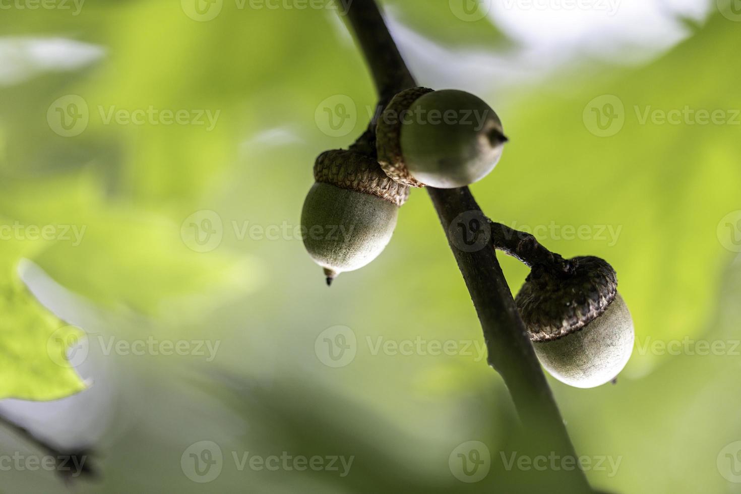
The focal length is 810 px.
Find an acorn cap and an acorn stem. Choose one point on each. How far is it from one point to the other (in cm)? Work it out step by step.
Acorn cap: pixel (565, 297), depth: about 11.7 cm
Acorn stem: pixel (525, 248), depth: about 11.4 cm
Gap across the image: about 0.9 cm
Depth gap = 11.7 - 11.4 = 0.3 cm
Total distance = sqrt(gap across the image^2 + depth gap^2) = sqrt(0.9^2 + 0.3^2) = 0.9 cm
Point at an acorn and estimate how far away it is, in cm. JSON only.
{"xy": [350, 211], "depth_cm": 11.7}
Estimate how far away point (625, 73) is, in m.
0.164
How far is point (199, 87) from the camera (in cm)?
16.4
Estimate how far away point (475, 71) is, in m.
0.167
